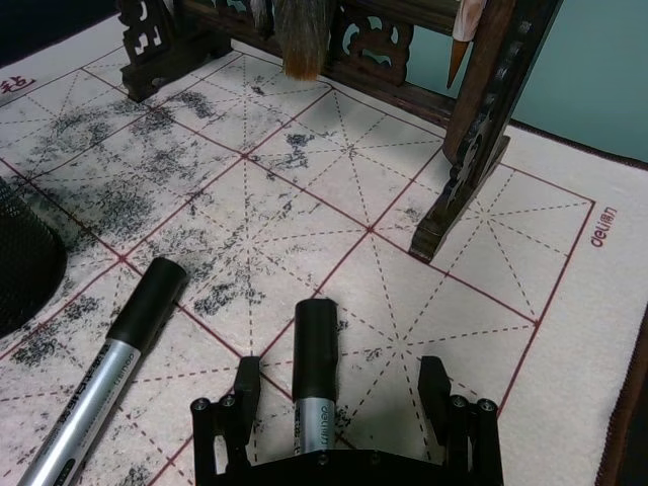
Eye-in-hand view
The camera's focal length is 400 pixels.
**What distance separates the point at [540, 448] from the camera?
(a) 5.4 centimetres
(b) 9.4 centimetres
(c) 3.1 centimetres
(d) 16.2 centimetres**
d

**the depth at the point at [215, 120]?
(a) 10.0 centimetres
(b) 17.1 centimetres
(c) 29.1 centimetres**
c

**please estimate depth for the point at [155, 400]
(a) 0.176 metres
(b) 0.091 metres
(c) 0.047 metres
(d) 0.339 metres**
a

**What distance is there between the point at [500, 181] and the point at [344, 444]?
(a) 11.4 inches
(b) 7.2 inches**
b

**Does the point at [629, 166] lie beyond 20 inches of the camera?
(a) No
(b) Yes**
a

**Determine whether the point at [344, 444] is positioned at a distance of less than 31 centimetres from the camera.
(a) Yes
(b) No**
a

